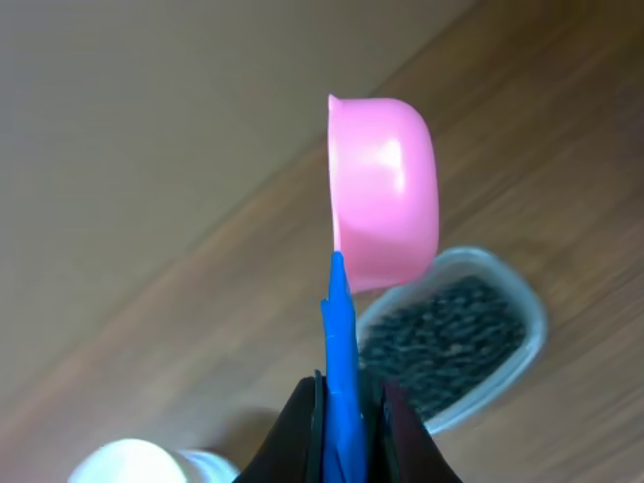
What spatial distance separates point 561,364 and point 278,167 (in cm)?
42.7

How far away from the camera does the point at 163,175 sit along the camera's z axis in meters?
0.544

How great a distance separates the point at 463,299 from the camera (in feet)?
1.296

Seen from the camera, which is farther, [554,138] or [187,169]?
[187,169]

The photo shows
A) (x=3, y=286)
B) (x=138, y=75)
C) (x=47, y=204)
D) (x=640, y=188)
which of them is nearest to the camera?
(x=640, y=188)

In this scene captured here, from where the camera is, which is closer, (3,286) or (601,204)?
(601,204)

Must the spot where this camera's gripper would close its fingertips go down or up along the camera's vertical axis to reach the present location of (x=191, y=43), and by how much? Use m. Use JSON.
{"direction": "up", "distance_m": 0.238}

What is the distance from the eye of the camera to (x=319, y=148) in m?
0.611

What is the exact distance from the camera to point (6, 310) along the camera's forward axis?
575mm

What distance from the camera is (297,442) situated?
0.219 ft

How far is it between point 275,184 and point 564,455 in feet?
1.519

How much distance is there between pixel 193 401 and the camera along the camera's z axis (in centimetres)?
53.3

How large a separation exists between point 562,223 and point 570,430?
7.54 inches

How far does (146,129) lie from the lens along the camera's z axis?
1.631 feet

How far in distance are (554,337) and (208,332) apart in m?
0.402

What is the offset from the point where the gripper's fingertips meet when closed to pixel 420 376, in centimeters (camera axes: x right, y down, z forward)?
(7.6, 7.8, 26.4)

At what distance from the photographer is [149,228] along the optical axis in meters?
0.591

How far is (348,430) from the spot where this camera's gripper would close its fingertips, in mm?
21

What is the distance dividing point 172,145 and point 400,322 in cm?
33.6

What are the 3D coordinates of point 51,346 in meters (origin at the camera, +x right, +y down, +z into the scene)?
(-0.386, 0.151, 0.649)

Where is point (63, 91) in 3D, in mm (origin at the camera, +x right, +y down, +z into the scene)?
(-247, -144, 433)

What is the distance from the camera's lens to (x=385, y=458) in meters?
0.069

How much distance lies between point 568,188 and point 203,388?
46.9cm

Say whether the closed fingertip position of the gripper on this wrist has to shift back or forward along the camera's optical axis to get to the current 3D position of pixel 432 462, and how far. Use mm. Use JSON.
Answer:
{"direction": "back", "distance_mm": 35}

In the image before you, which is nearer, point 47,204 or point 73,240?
point 47,204

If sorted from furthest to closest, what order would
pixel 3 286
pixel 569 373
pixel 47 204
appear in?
pixel 3 286 > pixel 47 204 > pixel 569 373

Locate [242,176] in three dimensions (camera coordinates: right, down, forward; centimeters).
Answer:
(-10.7, -8.9, 60.2)
